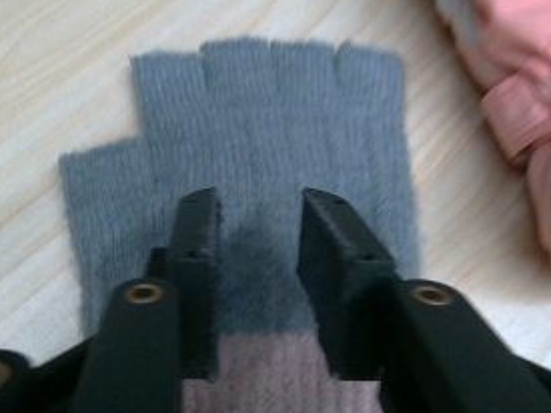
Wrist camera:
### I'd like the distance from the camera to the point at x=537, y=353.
About 13.3 centimetres

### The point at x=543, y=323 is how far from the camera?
About 13.6 centimetres

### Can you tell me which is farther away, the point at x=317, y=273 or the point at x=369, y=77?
The point at x=369, y=77

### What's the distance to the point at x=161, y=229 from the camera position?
About 12.9 centimetres

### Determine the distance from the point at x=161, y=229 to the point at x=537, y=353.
About 11.4 centimetres

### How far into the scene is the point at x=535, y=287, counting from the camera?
About 14.0 centimetres

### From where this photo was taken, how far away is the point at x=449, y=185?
About 15.0 centimetres

